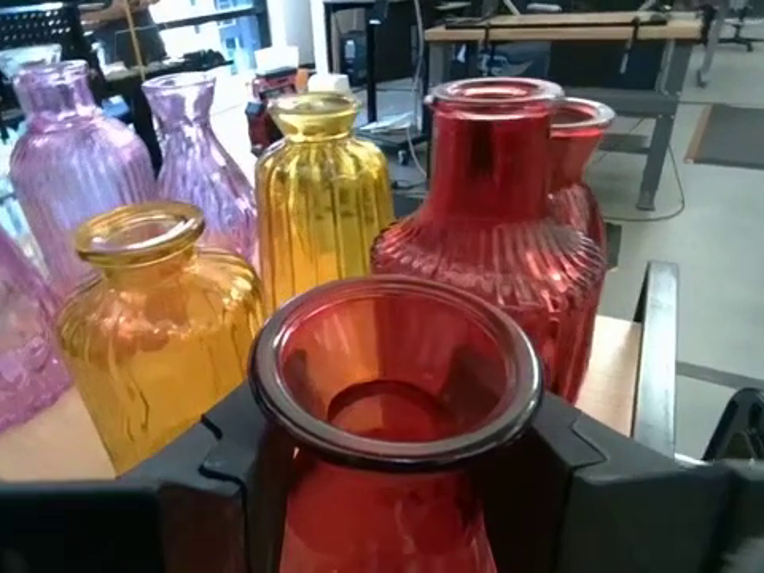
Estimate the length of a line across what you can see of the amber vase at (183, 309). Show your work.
Physical size ≈ 5.9 cm
Edges: (68, 364), (255, 276)
Size in pixels = √((255 - 68)² + (364 - 276)²) = 207 px
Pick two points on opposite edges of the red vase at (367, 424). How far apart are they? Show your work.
Physical size ≈ 3.3 cm
Edges: (277, 424), (526, 424)
Size in pixels = 526 - 277 = 249 px
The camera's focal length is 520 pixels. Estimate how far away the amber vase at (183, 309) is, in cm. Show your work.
Distance from the camera = focal length · physical size / size in pixels = 520 · 5.9 / 207 = 14.8 cm
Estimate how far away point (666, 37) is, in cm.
226.8
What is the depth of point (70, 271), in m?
0.239
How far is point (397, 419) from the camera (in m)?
0.094
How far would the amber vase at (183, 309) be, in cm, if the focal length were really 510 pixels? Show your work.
Distance from the camera = focal length · physical size / size in pixels = 510 · 5.9 / 207 = 14.5 cm
